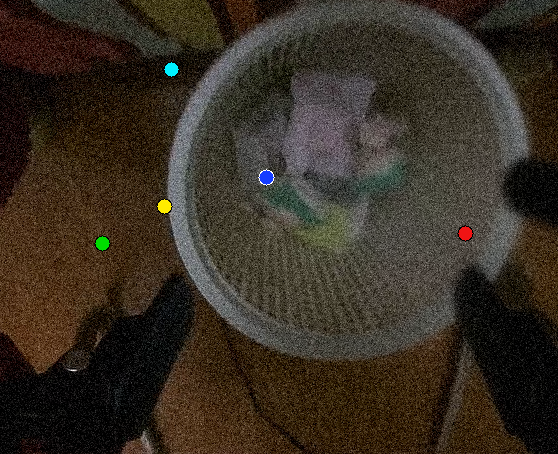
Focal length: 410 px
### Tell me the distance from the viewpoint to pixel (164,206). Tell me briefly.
About 45.9 cm.

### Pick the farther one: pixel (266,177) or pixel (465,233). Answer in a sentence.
Pixel (266,177) is further away.

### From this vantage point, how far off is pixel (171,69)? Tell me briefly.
About 41.4 cm.

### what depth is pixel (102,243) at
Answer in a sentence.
I'd say 46.2 cm.

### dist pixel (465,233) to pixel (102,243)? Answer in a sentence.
It's about 39.5 cm.

